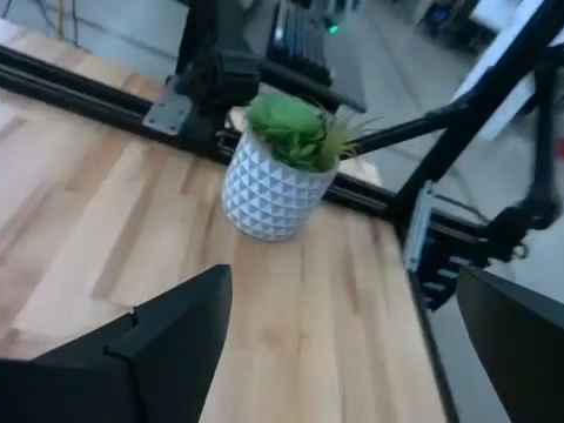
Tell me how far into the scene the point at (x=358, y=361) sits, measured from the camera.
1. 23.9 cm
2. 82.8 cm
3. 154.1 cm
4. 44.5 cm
4. 44.5 cm
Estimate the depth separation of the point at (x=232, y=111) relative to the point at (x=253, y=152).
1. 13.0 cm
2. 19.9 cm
1. 13.0 cm
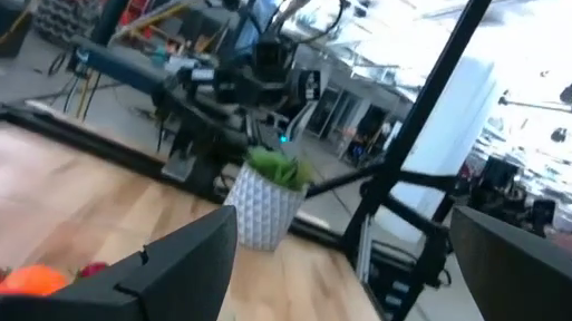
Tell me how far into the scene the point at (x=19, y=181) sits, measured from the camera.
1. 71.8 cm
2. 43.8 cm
2. 43.8 cm
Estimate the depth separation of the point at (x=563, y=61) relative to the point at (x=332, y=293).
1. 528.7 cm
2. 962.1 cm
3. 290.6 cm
3. 290.6 cm
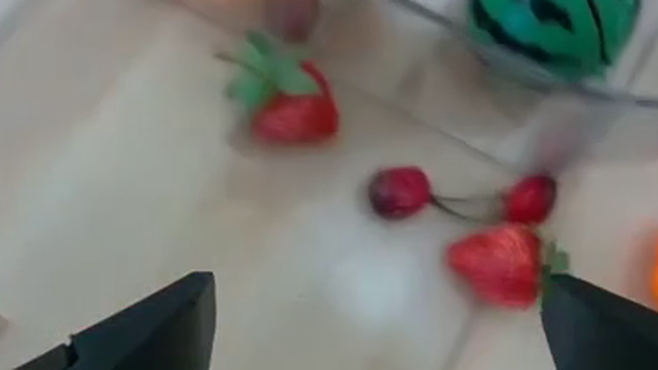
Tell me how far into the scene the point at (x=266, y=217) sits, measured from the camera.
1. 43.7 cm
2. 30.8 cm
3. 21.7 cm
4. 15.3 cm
3. 21.7 cm
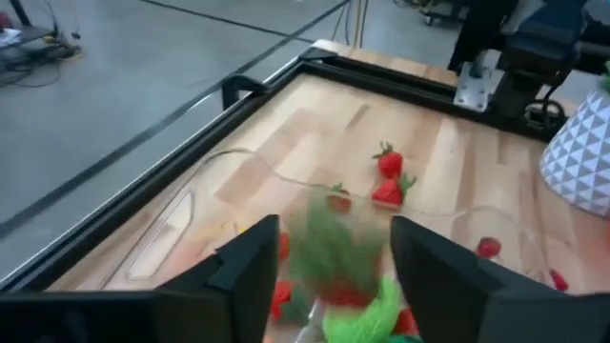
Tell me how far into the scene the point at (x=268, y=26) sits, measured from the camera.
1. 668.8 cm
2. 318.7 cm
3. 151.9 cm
2. 318.7 cm
